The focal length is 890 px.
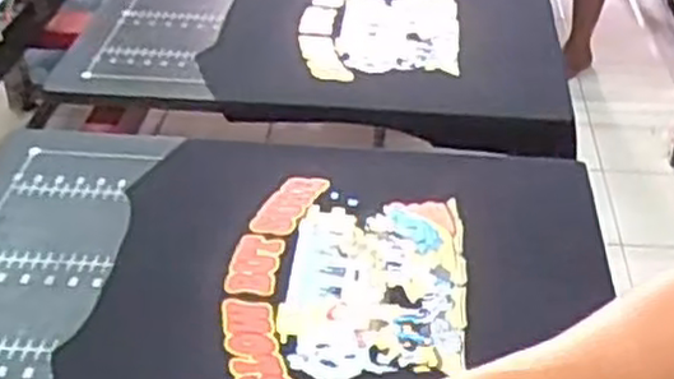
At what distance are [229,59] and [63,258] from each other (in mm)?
408

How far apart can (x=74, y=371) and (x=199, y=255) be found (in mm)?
154

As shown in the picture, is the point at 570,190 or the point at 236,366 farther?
the point at 570,190

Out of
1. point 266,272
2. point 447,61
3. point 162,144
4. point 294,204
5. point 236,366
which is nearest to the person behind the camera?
point 236,366

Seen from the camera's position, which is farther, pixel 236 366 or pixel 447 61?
pixel 447 61

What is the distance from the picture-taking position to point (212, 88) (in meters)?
1.064

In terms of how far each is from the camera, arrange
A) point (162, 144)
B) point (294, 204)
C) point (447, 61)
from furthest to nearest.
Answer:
1. point (447, 61)
2. point (162, 144)
3. point (294, 204)

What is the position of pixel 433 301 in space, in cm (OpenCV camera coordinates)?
(8.3, 9.6, 75.6)

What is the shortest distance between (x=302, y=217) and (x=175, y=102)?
278 millimetres

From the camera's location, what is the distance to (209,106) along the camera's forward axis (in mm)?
1041

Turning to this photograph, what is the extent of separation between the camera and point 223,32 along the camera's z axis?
119.8 cm

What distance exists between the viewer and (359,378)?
685 millimetres

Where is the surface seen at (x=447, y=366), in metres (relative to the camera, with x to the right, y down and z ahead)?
(0.087, 0.138, 0.690)

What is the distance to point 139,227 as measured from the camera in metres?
0.807

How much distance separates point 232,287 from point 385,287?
0.131 meters

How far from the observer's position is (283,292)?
0.768 metres

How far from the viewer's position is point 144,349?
71.5cm

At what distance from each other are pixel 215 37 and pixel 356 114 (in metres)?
0.265

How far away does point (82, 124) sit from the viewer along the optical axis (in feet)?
3.445

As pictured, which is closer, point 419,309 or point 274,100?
point 419,309

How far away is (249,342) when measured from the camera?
72.1 centimetres

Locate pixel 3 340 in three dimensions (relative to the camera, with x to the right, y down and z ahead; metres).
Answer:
(-0.262, 0.118, 0.729)

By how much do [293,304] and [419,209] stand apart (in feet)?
0.586
